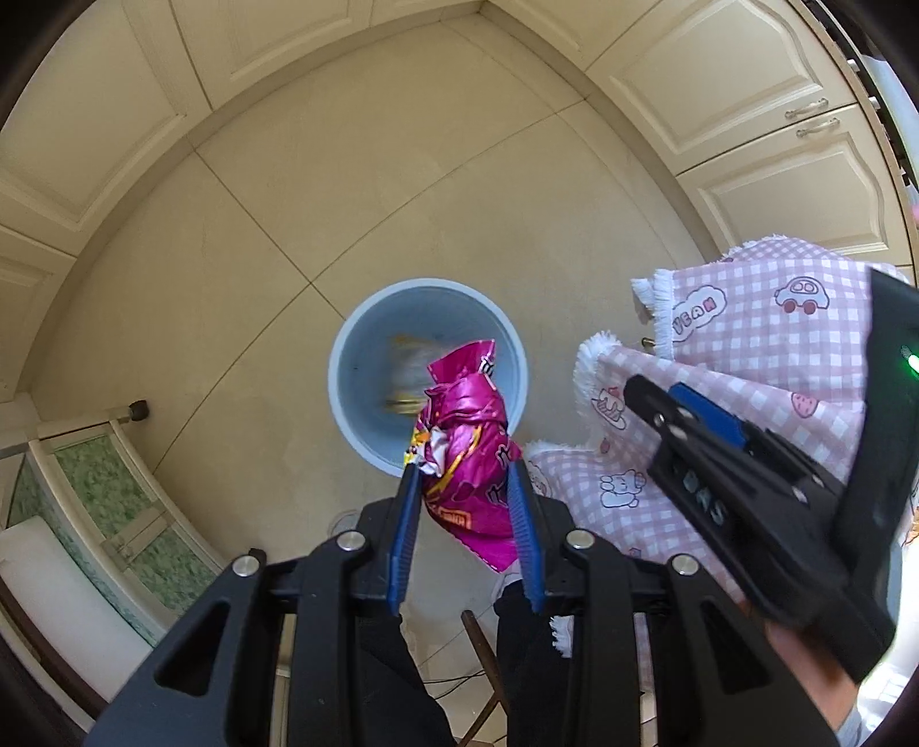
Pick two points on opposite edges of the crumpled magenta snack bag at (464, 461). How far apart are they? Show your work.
Real size ≈ 3.5 cm
Edge pixels: (422, 472), (519, 449)
Size in pixels = √((519 - 422)² + (472 - 449)²) = 100 px
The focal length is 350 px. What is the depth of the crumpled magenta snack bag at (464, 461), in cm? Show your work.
Depth = focal length × real size / size in pixels = 350 × 3.5 / 100 = 12.2 cm
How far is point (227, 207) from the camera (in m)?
0.533
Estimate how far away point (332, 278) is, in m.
0.612
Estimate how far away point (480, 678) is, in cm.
74.6
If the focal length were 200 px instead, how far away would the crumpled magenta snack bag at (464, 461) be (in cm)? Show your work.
Depth = focal length × real size / size in pixels = 200 × 3.5 / 100 = 7.0 cm
